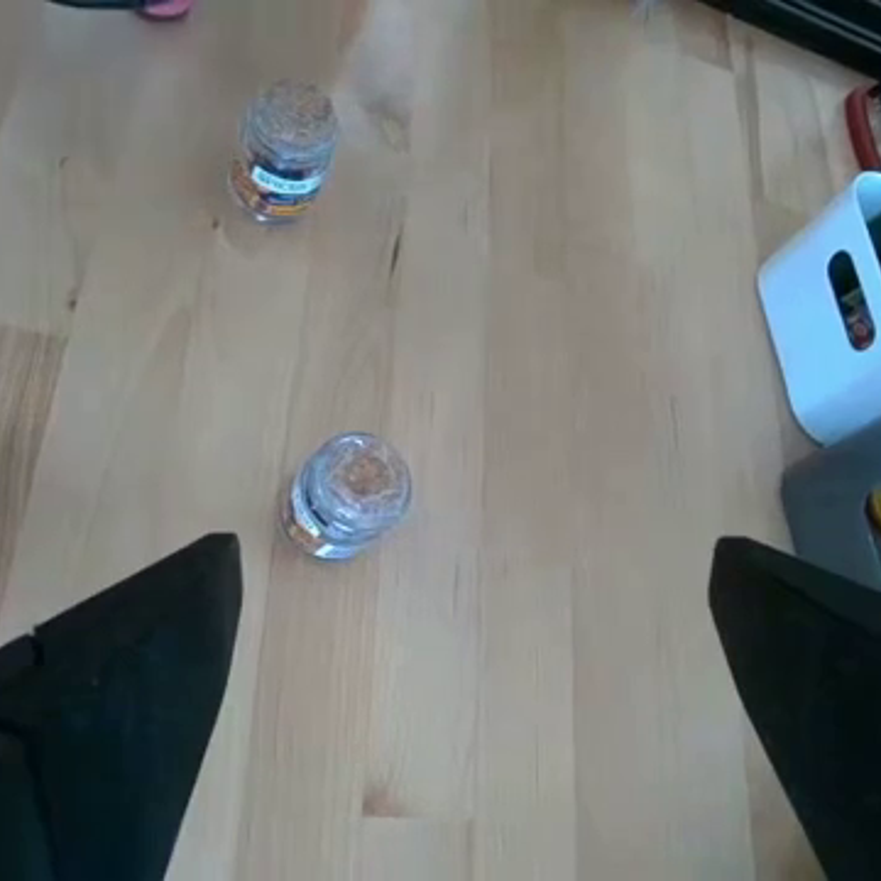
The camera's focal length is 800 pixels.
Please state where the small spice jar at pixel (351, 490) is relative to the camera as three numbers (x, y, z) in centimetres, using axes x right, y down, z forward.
(-2.1, 1.9, 28.6)
